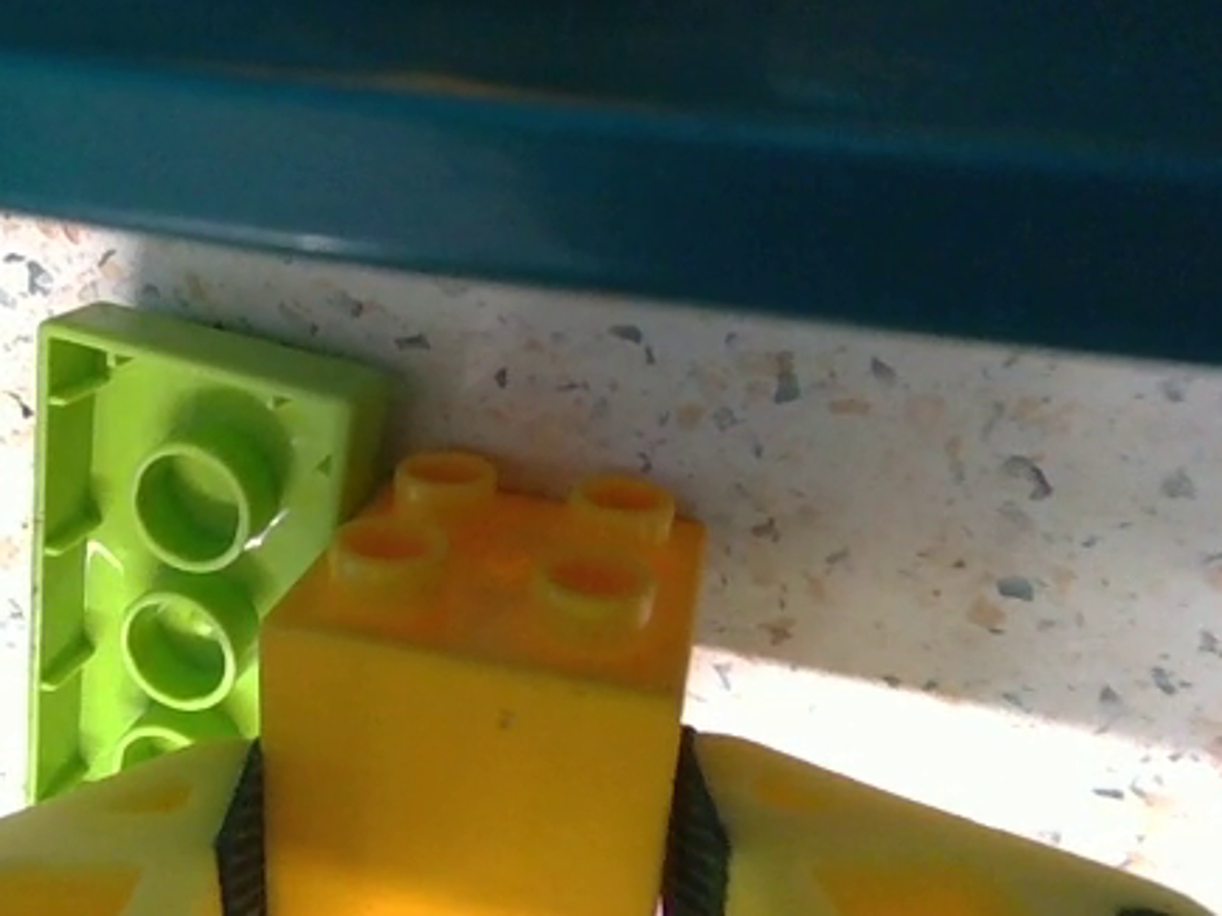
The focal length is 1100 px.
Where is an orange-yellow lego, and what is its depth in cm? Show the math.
Pixel: (478, 658)
Endpoints: (264, 732), (669, 780)
Apparent size = √((669 - 264)² + (780 - 732)²) = 408 px
Real size ≈ 3.1 cm
Distance from the camera = focal length × real size / apparent size = 1100 × 3.1 / 408 = 8.4 cm
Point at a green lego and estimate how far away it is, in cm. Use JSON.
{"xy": [203, 453], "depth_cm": 10.2}
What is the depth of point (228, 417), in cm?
10.4
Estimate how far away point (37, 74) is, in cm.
3.6
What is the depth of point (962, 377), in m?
0.09
